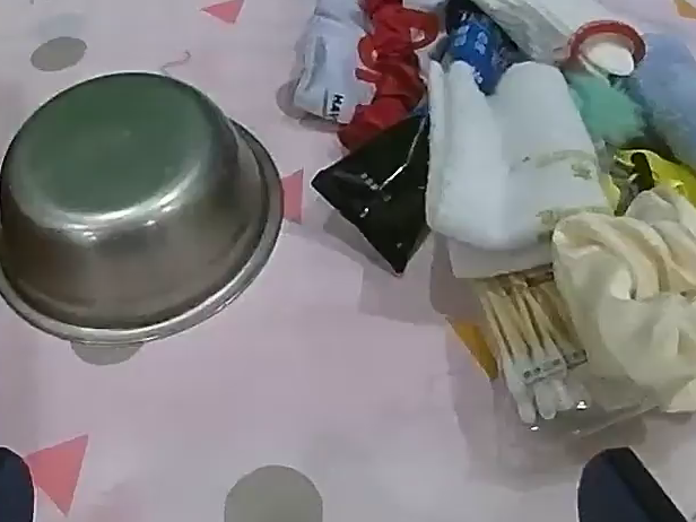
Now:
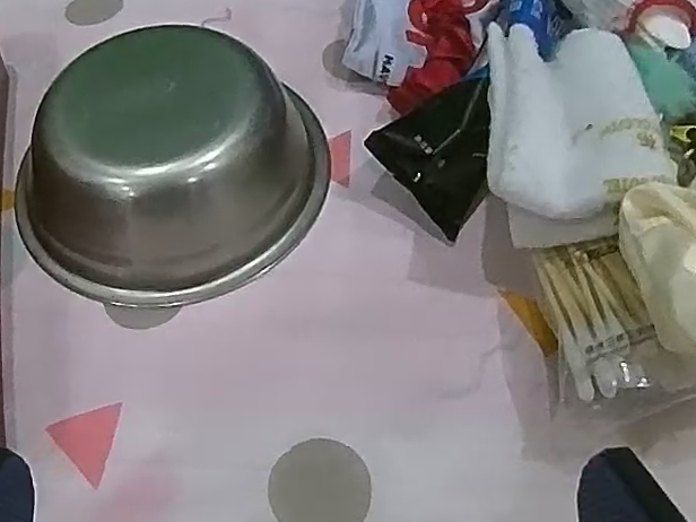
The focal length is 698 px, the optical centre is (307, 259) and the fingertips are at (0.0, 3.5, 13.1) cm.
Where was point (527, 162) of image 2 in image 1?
[464, 197]
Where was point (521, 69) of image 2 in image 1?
[459, 106]
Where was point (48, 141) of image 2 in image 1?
[13, 189]
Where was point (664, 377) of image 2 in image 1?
[603, 398]
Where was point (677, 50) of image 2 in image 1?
[620, 76]
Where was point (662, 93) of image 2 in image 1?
[604, 120]
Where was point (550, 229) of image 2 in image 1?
[489, 260]
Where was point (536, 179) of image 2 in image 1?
[472, 212]
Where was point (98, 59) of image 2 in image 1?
[60, 108]
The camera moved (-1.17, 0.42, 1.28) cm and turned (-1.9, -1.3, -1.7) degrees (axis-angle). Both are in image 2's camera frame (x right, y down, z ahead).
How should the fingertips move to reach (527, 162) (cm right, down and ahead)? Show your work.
In image 1: (464, 197)
Lens distortion: too large to triangulate
Depth ≈ 20.9 cm
Right of the camera ≈ 6.9 cm
Down from the camera ≈ -3.0 cm
From the fingertips = (right, down, depth) - fingertips = (6.9, -3.0, 20.9) - (0.0, 3.5, 13.1) = (6.9, -6.5, 7.8) cm
Between the fingers? no
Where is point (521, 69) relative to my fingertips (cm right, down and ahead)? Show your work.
In image 1: (459, 106)
Lens distortion: too large to triangulate
Depth ≈ 23.0 cm
Right of the camera ≈ 7.5 cm
Down from the camera ≈ -6.7 cm
From the fingertips = (right, down, depth) - fingertips = (7.5, -6.7, 23.0) - (0.0, 3.5, 13.1) = (7.5, -10.2, 9.9) cm
Between the fingers? no
